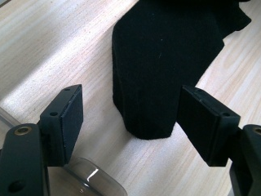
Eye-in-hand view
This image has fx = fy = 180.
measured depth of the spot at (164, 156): 5 inches
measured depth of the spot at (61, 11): 5 inches
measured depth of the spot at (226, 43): 7 inches
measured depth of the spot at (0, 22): 4 inches
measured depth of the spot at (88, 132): 5 inches
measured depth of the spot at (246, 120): 7 inches
